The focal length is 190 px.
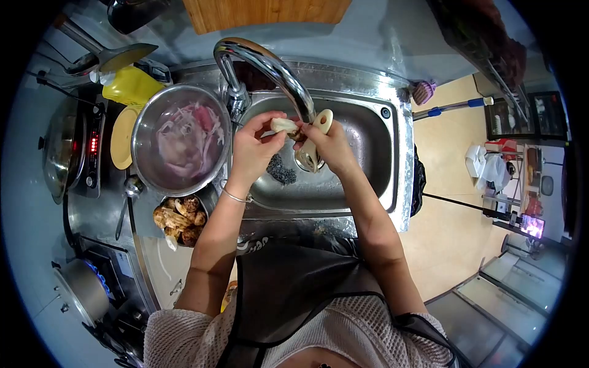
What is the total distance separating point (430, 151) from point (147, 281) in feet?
6.945

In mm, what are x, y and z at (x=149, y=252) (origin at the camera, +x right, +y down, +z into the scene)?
(-539, 247, 555)

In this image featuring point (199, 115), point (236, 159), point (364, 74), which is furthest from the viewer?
point (364, 74)

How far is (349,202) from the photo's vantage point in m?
0.326

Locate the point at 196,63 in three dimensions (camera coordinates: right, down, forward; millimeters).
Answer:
(-253, -346, 388)

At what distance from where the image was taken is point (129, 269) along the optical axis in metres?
0.445

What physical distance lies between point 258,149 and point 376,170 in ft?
1.700

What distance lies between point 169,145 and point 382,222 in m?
0.509

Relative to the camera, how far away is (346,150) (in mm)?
293

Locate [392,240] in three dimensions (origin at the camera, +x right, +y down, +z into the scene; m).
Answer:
(0.181, 0.091, 0.285)

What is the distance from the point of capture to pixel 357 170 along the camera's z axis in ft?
0.982

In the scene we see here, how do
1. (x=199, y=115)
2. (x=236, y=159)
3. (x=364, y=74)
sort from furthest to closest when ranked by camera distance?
(x=364, y=74), (x=199, y=115), (x=236, y=159)

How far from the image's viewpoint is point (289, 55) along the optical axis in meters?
0.422

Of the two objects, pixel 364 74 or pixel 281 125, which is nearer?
pixel 281 125

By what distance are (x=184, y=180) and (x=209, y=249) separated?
0.719ft

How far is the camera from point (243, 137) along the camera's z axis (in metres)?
0.267

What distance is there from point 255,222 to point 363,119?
492 mm

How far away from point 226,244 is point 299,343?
0.198 meters

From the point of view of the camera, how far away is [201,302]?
0.670 ft

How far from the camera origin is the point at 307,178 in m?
0.661

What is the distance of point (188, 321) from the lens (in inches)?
6.26

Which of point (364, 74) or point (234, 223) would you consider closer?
point (234, 223)
